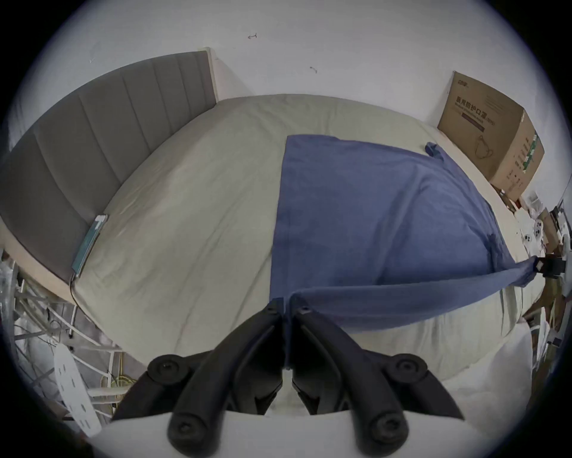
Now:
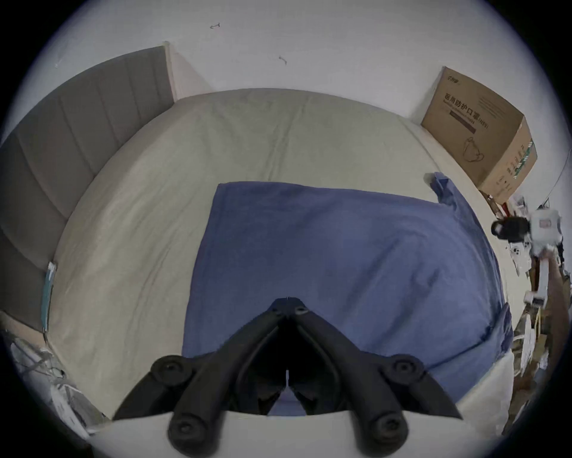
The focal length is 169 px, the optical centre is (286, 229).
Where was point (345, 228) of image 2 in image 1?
[378, 183]
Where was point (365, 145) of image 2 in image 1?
[387, 137]
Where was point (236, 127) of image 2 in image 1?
[285, 120]
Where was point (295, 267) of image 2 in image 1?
[348, 199]
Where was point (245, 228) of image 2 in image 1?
[310, 177]
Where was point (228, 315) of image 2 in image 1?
[304, 224]
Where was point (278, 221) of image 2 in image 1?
[332, 175]
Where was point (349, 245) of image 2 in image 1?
[382, 192]
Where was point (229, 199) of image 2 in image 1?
[294, 161]
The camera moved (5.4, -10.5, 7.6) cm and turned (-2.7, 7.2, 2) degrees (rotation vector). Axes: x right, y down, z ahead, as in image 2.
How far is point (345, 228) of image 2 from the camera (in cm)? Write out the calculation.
Match in image 1: (378, 183)
Lens distortion: too large to triangulate
Estimated depth ≈ 22.3 cm
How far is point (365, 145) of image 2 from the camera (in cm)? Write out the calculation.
Match in image 1: (387, 137)
Lens distortion: too large to triangulate
Estimated depth ≈ 37.0 cm
